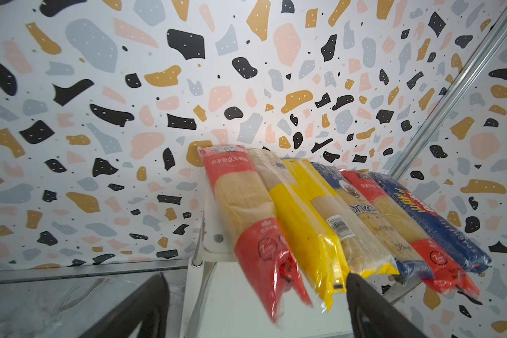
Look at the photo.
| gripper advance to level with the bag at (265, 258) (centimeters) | 6.6 |
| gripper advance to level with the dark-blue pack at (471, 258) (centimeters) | 16.1 |
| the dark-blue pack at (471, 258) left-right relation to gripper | right |
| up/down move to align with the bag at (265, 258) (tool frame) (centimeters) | 5.2 down |
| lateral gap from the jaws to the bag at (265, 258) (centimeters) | 0.4 right |
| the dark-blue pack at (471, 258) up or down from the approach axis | down |
